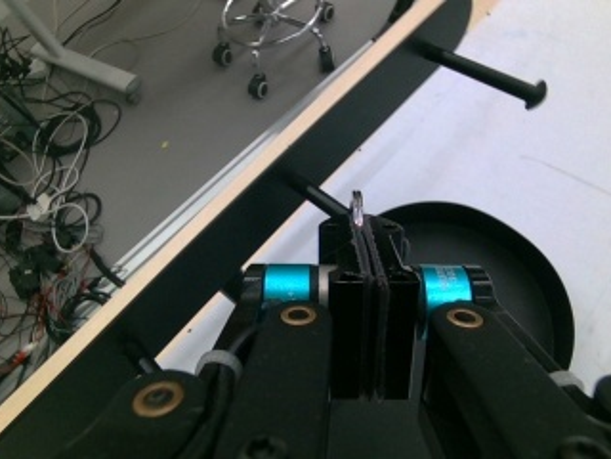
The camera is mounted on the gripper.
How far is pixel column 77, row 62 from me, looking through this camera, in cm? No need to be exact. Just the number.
147
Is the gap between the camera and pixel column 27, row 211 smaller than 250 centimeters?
Yes.
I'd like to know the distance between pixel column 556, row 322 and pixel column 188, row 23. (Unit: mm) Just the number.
1662
